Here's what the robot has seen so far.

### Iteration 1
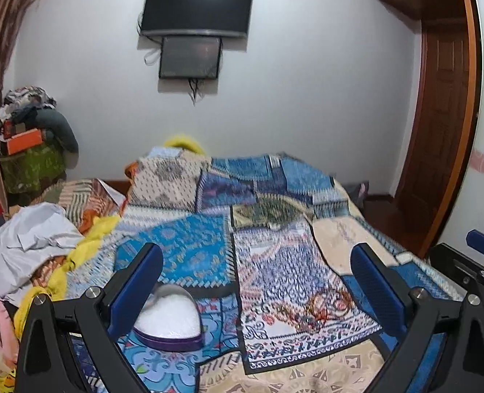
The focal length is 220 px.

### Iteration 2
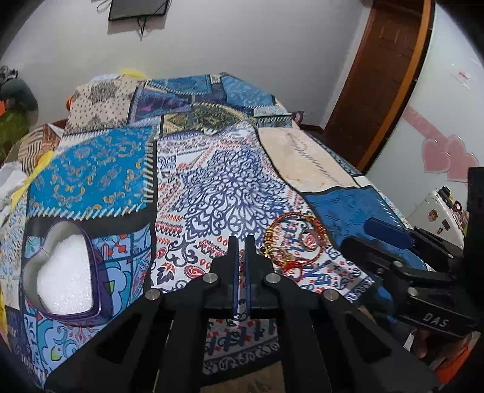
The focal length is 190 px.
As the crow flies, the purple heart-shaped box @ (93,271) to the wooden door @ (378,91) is 79.7 inches.
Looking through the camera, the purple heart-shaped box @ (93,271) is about 4.1 inches away.
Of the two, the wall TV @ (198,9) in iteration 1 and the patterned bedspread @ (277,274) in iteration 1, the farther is the wall TV.
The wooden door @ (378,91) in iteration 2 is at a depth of 46.4 inches.
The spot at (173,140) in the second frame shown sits 10.7 inches from the camera.
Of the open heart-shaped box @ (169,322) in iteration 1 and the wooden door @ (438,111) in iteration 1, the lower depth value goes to the open heart-shaped box.
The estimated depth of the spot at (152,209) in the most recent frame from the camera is 7.4 inches.
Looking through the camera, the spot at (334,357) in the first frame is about 7.1 inches away.
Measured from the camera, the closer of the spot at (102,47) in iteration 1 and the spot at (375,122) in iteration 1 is the spot at (102,47) in iteration 1.
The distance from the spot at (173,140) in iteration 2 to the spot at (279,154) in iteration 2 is 6.7 inches.
